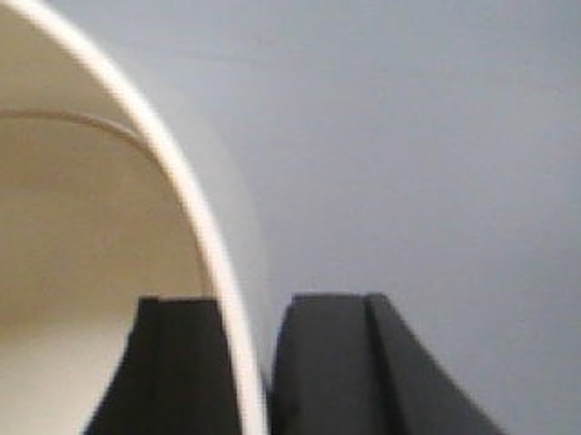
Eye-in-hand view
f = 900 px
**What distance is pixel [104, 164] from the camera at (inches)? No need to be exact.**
7

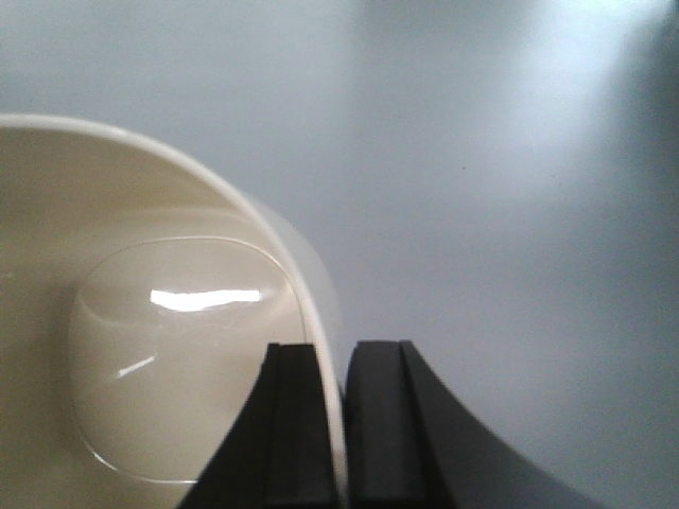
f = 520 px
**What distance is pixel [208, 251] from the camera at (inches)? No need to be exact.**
7

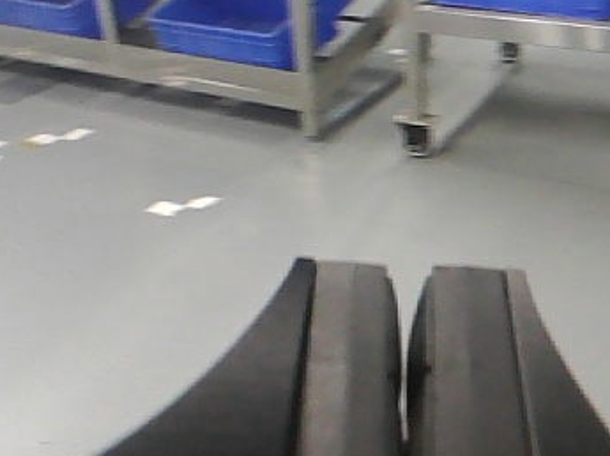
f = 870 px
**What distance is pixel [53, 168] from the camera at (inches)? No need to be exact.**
87

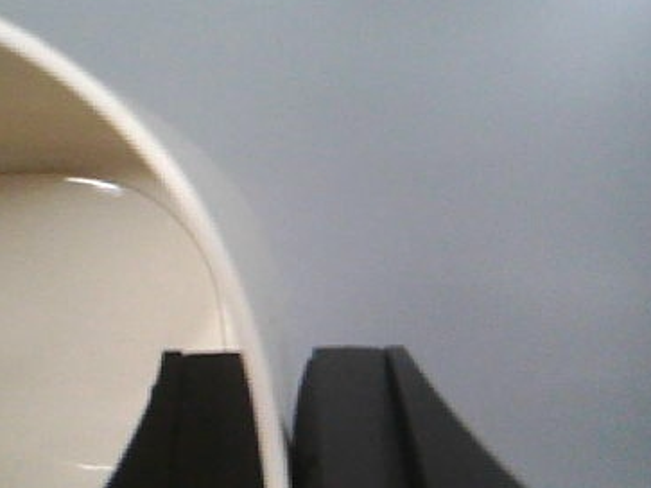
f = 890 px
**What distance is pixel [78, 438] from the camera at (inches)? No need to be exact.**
7

